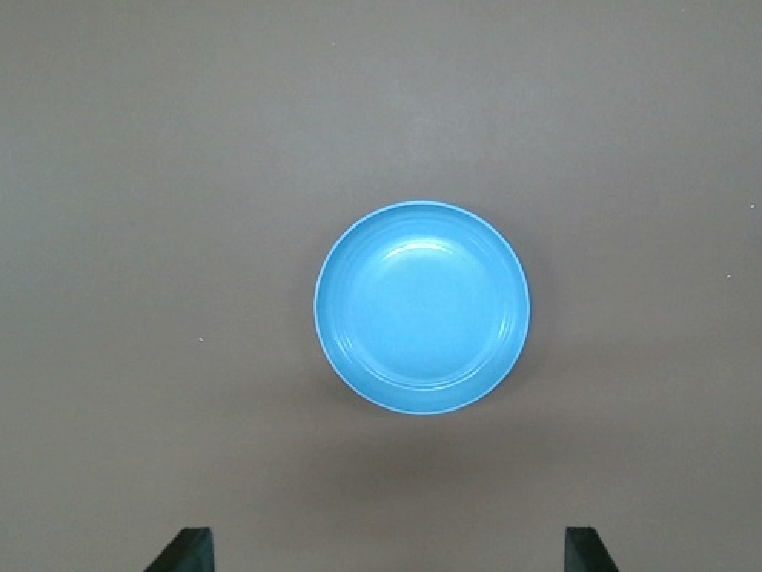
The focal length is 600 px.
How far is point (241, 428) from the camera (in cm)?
58.7
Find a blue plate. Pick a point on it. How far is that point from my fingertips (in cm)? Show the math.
Where the fingertips would meet: at (391, 541), depth: about 16.4 cm
Blue plate: at (421, 294), depth: about 55.8 cm
Forward = object depth - fingertip depth = 55.8 - 16.4 = 39.4 cm
Right of the fingertips: about 0.4 cm
Down from the fingertips: about -8.2 cm
Straight-line distance = sqrt(forward^2 + right^2 + down^2) = sqrt(39.4^2 + 0.4^2 + (-8.2)^2) = 40.2 cm
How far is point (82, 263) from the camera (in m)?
0.563
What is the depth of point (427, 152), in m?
0.547
